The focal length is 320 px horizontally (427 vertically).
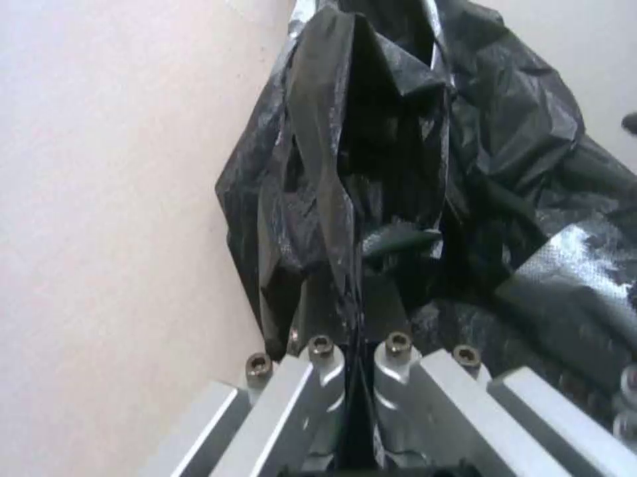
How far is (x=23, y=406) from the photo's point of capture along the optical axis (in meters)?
0.225

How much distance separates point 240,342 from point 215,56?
0.182 meters

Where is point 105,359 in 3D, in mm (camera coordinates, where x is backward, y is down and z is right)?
(-241, 65, -160)

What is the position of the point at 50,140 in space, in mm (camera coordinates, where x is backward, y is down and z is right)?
(-227, -55, -190)

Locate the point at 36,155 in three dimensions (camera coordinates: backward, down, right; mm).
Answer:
(-226, -47, -199)

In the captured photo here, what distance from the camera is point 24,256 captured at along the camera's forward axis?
22.5 cm

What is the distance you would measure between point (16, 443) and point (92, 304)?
84mm

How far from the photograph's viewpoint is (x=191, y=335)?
0.853ft

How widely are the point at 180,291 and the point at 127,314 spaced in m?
0.040

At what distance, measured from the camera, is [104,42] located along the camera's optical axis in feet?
0.758

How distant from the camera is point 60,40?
0.224 m

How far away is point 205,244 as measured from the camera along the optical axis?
26.2 centimetres

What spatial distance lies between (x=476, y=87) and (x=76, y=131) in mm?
280

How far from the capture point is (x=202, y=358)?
0.870ft

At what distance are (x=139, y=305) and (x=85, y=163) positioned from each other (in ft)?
0.283

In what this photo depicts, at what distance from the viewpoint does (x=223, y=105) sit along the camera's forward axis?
27.1 centimetres

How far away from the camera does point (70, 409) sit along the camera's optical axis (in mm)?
234
